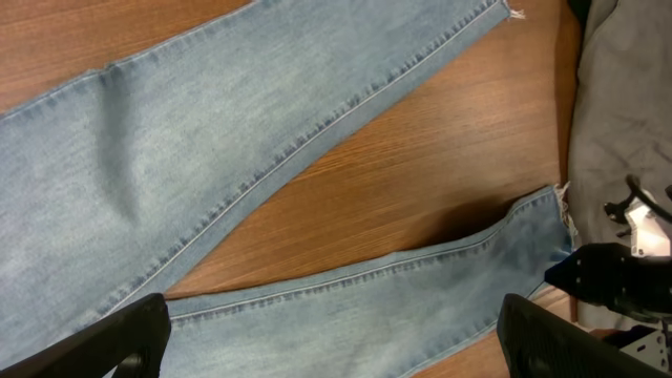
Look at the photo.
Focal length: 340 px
Euclidean distance to the jeans near (150, 150) from fingertips	12.1 inches
